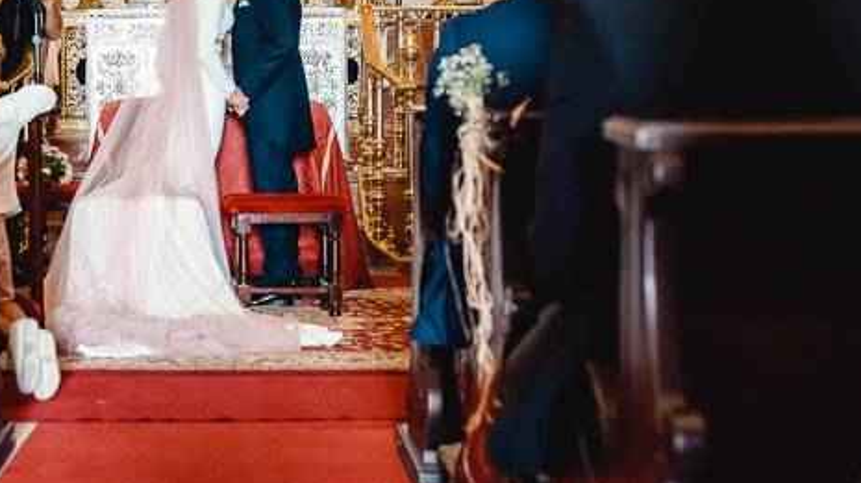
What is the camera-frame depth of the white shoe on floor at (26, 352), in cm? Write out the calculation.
Edges: (24, 318), (25, 396)
Actual size across the view ≈ 29.4 cm
Apparent size = √((25 - 24)² + (396 - 318)²) = 78 px
Focal length ≈ 1490 px
Distance = focal length · actual size / apparent size = 1490 · 29.4 / 78 = 561.6 cm
